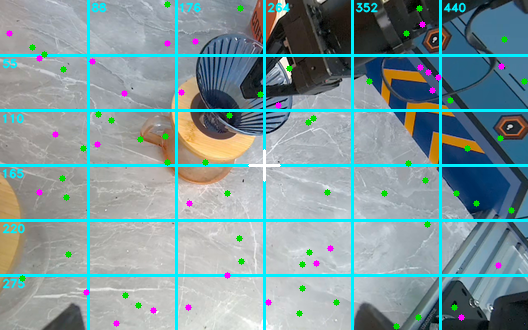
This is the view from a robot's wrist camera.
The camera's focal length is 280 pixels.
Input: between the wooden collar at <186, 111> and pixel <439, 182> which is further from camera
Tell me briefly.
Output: It's pixel <439, 182>.
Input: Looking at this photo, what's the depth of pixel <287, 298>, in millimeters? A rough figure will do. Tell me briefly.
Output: I'd say 368 mm.
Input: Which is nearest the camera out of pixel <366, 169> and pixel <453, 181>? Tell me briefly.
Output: Pixel <366, 169> is the nearer one.
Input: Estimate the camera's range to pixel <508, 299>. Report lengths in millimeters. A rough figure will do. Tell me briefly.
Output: Estimated at 374 mm.
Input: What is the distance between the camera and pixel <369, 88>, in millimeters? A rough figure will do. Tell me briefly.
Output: Pixel <369, 88> sits about 626 mm away.
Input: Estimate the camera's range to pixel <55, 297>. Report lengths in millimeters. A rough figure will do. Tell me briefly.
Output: 254 mm or so.
